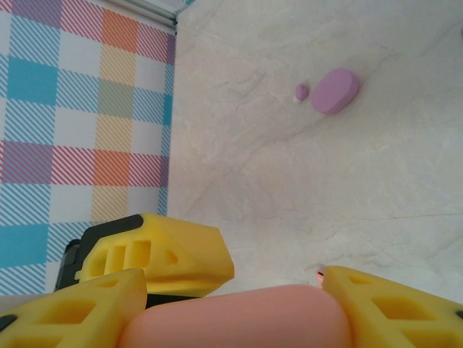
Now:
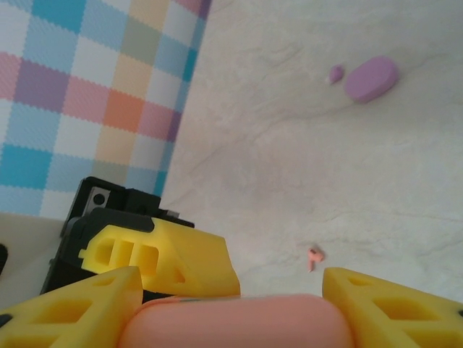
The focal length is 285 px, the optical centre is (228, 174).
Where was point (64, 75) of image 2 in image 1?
[47, 147]
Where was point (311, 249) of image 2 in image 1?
[319, 272]
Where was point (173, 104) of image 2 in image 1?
[158, 150]
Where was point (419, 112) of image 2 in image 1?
[388, 112]
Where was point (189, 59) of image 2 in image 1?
[166, 105]
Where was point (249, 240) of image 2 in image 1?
[257, 273]
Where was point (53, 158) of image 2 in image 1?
[49, 229]
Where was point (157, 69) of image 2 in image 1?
[136, 120]
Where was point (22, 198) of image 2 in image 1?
[25, 276]
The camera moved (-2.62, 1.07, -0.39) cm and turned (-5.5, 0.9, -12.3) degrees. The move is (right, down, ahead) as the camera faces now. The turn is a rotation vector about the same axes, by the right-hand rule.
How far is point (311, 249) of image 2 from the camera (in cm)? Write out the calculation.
Match in image 1: (319, 272)
Lens distortion: small
Corrected for the turn = (319, 272) rotated by (5.5, -0.9, 12.3) degrees = (292, 258)
Disparity in x = 292 - 311 = -19 px
Pixels from centre = 292 - 228 = 64 px
Depth = (focal length · move right - pixels from centre · move ahead) / disparity = (285 · (-2.62) - 64 · (-0.39)) / (-19) = (-746.7 - (-24.96)) / (-19) = -721.74 / (-19) = 38.0 cm
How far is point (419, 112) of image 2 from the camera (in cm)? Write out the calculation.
Match in image 1: (388, 112)
Lens distortion: small
Corrected for the turn = (388, 112) rotated by (5.5, -0.9, 12.3) degrees = (398, 119)
Disparity in x = 398 - 419 = -21 px
Pixels from centre = 398 - 228 = 170 px
Depth = (focal length · move right - pixels from centre · move ahead) / disparity = (285 · (-2.62) - 170 · (-0.39)) / (-21) = (-746.7 - (-66.3)) / (-21) = -680.4 / (-21) = 32.4 cm
